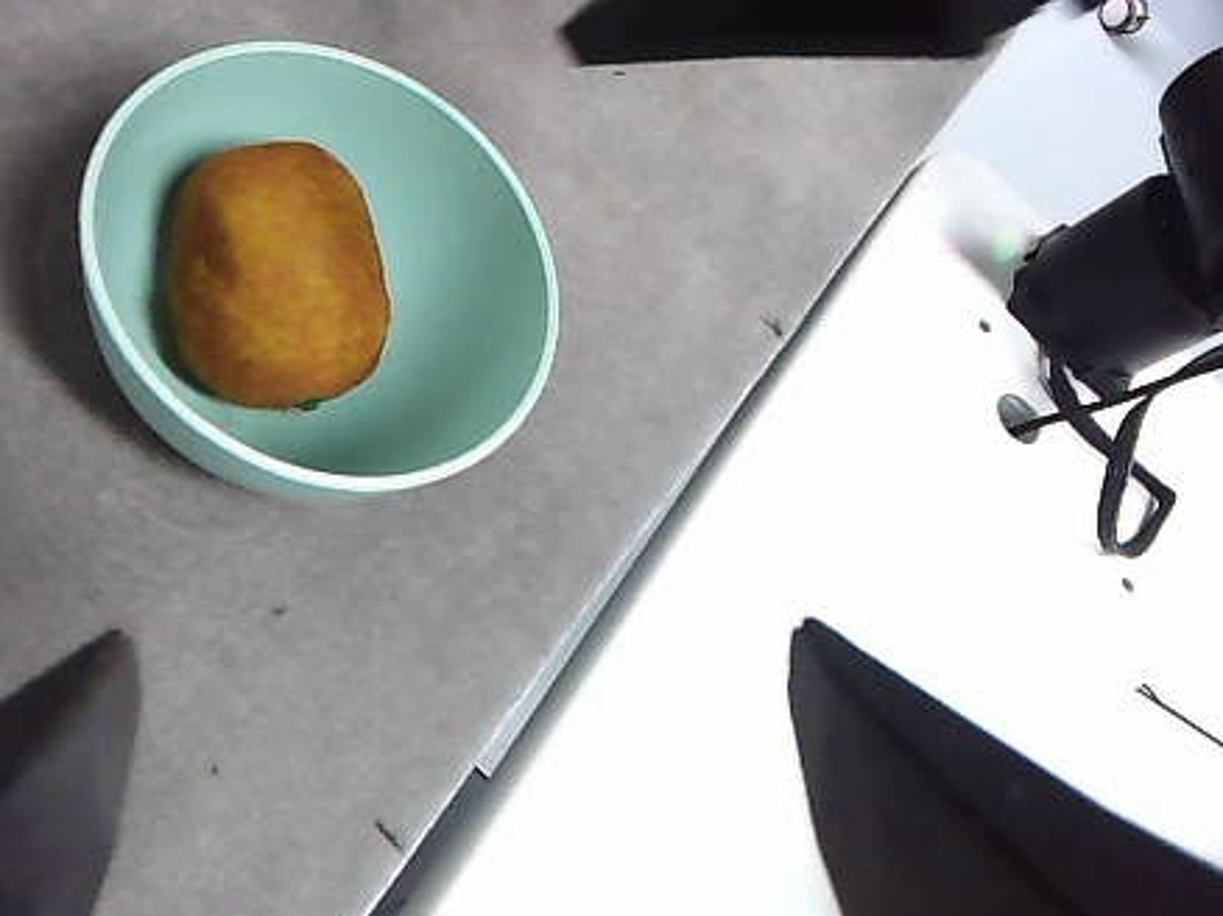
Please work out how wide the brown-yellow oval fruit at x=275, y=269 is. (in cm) 5.3cm
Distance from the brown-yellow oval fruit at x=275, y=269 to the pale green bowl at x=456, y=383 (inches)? 2.4in
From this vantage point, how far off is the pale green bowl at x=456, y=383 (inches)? 13.3in
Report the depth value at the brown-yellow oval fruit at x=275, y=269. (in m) 0.305m
